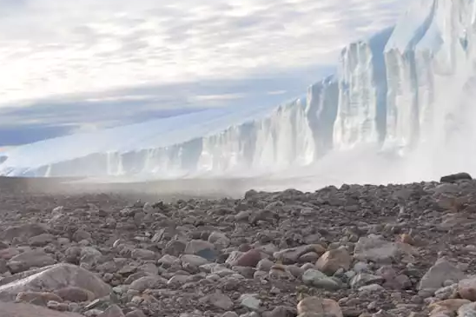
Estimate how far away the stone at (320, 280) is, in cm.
390.4
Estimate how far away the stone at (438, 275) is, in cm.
372.1
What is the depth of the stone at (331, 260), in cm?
423.8
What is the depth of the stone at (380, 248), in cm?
442.2
